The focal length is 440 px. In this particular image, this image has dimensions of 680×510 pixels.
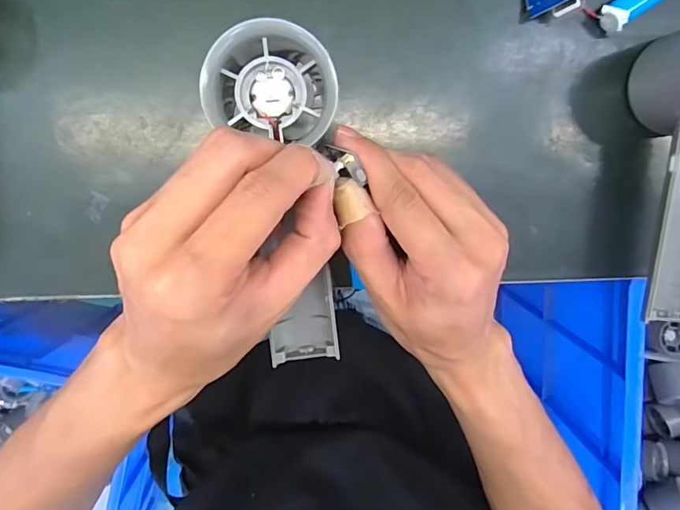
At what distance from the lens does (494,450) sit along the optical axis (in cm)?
26.6

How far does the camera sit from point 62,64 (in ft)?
0.763

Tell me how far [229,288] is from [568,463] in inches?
10.06

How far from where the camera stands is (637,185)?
0.869ft

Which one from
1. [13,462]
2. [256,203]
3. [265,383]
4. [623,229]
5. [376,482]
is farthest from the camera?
[265,383]

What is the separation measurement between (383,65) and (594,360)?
387mm

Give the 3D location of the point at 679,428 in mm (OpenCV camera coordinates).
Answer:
(542, 274, 715)

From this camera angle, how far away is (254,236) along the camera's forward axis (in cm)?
15.1

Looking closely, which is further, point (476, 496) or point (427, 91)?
point (476, 496)

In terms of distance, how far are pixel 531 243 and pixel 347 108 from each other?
0.441 feet

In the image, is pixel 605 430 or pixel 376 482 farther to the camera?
pixel 605 430

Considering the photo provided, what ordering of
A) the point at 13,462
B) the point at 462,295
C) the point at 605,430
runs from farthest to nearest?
the point at 605,430 → the point at 13,462 → the point at 462,295

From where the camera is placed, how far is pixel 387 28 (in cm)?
23.2

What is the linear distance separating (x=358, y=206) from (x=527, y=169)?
12.3cm

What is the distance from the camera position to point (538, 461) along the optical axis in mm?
273

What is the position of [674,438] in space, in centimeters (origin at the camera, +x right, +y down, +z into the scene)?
(53.7, 29.1, 72.1)

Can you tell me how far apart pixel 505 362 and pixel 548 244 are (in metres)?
0.074

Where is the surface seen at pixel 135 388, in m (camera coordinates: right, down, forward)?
(-0.090, 0.058, 0.198)

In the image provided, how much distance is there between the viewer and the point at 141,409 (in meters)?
0.200

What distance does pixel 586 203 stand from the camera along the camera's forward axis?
259mm

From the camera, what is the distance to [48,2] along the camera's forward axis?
0.726ft

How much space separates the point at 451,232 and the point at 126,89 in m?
0.194

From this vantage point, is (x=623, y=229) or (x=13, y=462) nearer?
(x=13, y=462)
